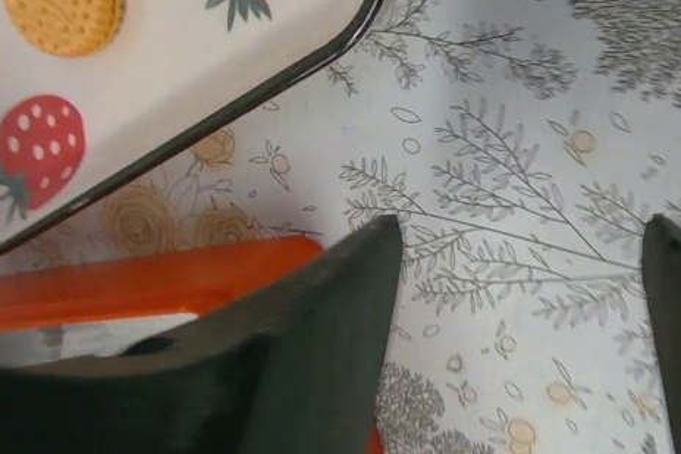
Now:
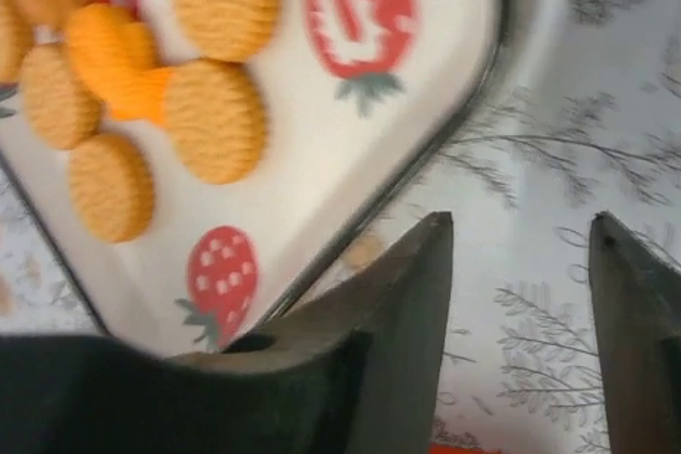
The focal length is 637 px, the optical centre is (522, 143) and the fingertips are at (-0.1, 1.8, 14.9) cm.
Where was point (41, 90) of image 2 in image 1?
out of view
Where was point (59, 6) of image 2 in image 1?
out of view
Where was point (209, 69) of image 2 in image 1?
out of view
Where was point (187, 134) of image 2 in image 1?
out of view
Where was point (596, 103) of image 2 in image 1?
[422, 0]
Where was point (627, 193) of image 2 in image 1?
[449, 74]
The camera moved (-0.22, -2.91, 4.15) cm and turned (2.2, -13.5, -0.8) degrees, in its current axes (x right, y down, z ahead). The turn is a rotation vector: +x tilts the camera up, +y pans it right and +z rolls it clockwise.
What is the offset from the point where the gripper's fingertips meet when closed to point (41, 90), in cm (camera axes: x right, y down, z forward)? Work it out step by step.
Same point in image 1: out of view, so can't triangulate
Estimated depth ≈ 28.3 cm
Right of the camera ≈ -21.7 cm
Down from the camera ≈ -2.4 cm
Offset = (right, down, depth) - fingertips = (-21.7, -2.4, 28.3) - (-0.1, 1.8, 14.9) = (-21.6, -4.2, 13.4) cm
Is that point where the fingertips would close? no
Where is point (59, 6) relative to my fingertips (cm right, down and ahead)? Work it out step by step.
Same point in image 1: out of view, so can't triangulate
Estimated depth ≈ 27.0 cm
Right of the camera ≈ -19.9 cm
Down from the camera ≈ -5.9 cm
Offset = (right, down, depth) - fingertips = (-19.9, -5.9, 27.0) - (-0.1, 1.8, 14.9) = (-19.8, -7.7, 12.1) cm
Is that point where the fingertips would close? no
